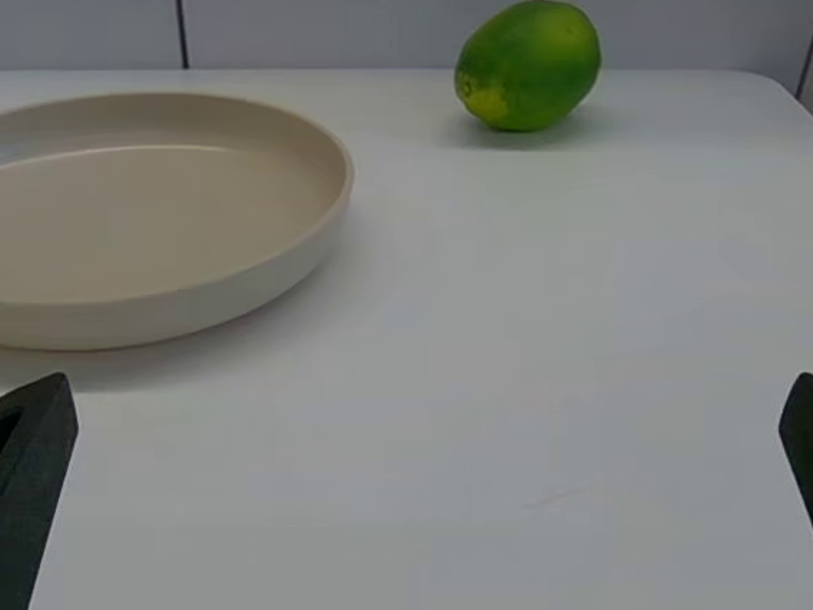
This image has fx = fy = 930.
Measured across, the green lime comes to 2.9 in.
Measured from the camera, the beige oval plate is 16.2 in away.
